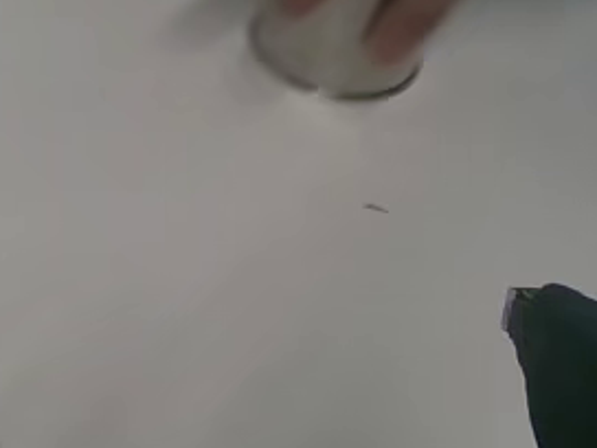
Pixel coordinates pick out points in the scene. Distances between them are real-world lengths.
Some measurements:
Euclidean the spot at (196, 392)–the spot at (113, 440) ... 23 mm
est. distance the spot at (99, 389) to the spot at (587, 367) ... 130 mm
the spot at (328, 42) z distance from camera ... 276 mm
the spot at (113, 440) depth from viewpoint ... 183 mm
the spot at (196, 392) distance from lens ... 196 mm
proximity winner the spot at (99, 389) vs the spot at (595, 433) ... the spot at (595, 433)
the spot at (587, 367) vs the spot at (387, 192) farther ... the spot at (387, 192)
